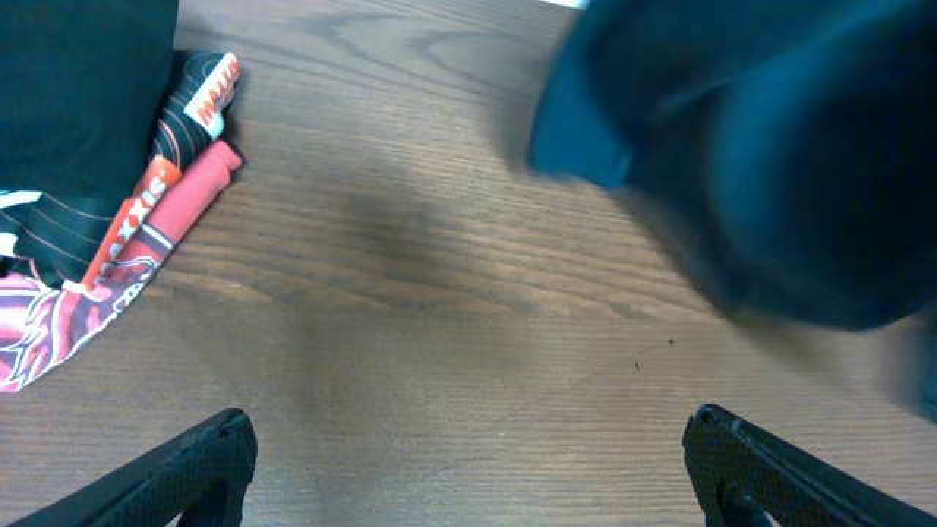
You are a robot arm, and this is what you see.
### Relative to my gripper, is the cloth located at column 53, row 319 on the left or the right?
left

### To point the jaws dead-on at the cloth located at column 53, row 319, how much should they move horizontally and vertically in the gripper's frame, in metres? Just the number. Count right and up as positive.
(-0.221, -0.063)

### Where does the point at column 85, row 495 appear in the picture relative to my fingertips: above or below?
below

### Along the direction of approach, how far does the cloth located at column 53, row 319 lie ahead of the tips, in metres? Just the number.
0.138

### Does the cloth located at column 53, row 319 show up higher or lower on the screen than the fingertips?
higher

